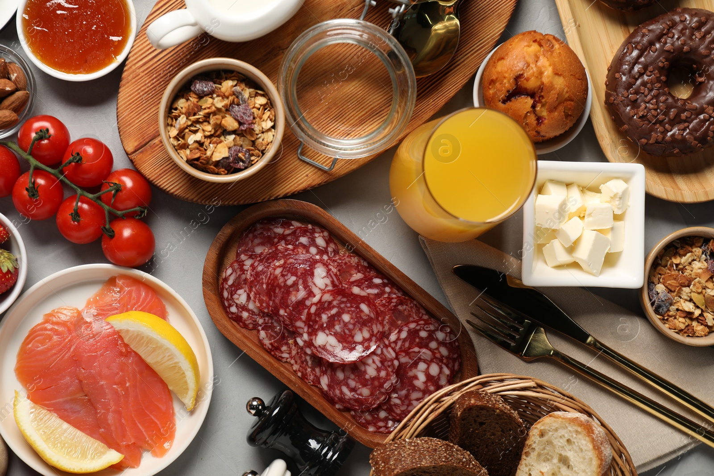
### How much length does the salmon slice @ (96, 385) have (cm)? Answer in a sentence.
That's around 14.0 centimeters.

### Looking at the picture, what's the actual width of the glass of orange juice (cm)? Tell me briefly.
Roughly 8.0 centimeters.

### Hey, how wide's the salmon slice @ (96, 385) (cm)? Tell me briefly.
Just about 7.5 centimeters.

